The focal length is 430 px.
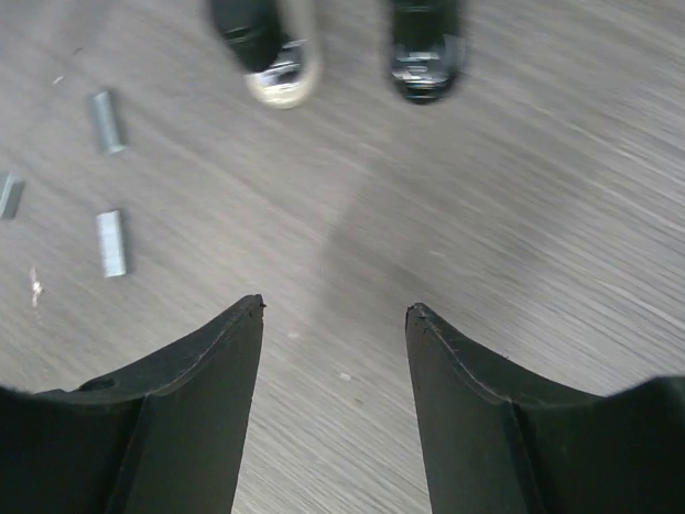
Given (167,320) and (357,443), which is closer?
(357,443)

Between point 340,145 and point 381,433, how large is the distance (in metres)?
0.15

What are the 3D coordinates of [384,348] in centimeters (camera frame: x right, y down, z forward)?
(2.1, 4.6, 21.6)

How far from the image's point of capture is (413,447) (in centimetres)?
21.5

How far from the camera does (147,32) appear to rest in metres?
0.24

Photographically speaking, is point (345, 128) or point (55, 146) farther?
point (55, 146)

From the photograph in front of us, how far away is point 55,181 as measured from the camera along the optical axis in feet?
0.83

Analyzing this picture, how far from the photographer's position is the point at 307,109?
21.8 cm

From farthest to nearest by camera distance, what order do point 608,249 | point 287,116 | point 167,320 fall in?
point 167,320
point 287,116
point 608,249

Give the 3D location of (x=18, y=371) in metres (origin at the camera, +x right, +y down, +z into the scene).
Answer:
(-0.205, 0.072, 0.268)

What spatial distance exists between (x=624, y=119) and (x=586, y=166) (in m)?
0.03

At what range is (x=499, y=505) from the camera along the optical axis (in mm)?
71

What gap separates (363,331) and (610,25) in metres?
0.18

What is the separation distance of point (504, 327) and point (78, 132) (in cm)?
25.8

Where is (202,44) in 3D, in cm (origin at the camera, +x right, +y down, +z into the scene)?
(-7.5, -11.4, 22.9)

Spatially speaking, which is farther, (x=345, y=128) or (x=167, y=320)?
(x=167, y=320)

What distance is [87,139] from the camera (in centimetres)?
24.8

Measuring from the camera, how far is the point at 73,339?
25.8 centimetres

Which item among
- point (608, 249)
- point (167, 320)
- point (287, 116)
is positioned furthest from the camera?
point (167, 320)

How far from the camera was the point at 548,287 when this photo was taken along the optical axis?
198mm

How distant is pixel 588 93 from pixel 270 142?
0.15 m

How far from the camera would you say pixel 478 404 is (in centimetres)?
7.4

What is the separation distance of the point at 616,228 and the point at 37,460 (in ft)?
0.70
